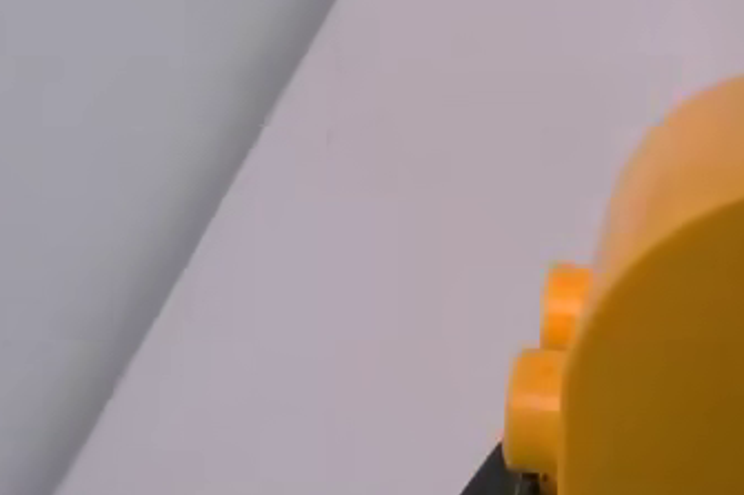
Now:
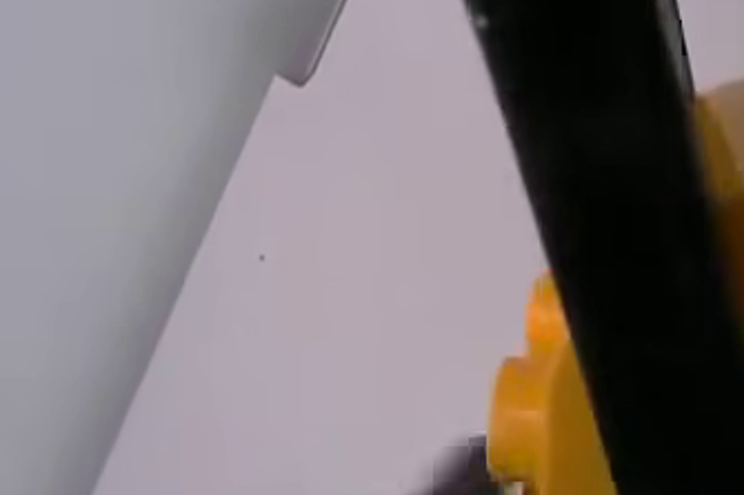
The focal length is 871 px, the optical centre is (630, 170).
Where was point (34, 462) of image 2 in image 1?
[89, 312]
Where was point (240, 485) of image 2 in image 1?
[288, 336]
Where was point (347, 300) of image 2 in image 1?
[407, 172]
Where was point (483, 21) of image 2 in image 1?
moved
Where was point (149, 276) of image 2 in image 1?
[213, 151]
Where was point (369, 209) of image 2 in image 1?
[435, 92]
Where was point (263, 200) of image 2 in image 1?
[331, 84]
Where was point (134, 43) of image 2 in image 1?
out of view
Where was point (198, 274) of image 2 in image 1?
[261, 149]
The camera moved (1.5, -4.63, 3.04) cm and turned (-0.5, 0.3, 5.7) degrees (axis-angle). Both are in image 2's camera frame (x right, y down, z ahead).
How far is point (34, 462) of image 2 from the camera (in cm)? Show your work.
Match in image 1: (89, 312)
Lens distortion: too large to triangulate
Depth ≈ 43.4 cm
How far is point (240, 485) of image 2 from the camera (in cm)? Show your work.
Match in image 1: (288, 336)
Lens distortion: small
Corrected for the turn = (288, 336) rotated by (0.5, -0.3, -5.7) degrees = (301, 362)
Parallax in y = 362 − 485 = -123 px
Pixels from centre = 362 − 170 = 192 px
Depth = (focal length × move down − pixels from centre × move ahead) ÷ parallax = (871 × (-4.63) − 192 × 3.04) ÷ (-123) = (-4032.73 − 583.68) ÷ (-123) = -4616.41 ÷ (-123) = 37.5 cm
